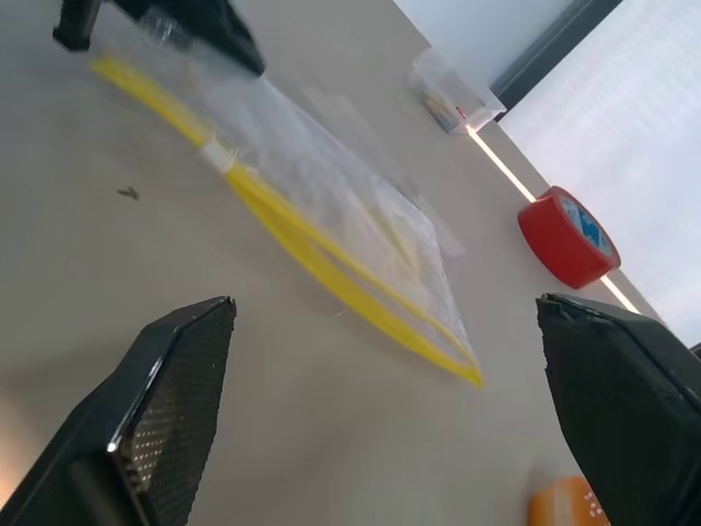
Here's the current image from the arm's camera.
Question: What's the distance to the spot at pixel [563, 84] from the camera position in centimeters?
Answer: 80

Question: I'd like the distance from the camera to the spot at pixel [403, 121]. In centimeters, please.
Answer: 44

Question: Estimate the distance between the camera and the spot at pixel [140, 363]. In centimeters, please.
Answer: 7

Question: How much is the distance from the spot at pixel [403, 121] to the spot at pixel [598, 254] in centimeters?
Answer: 24

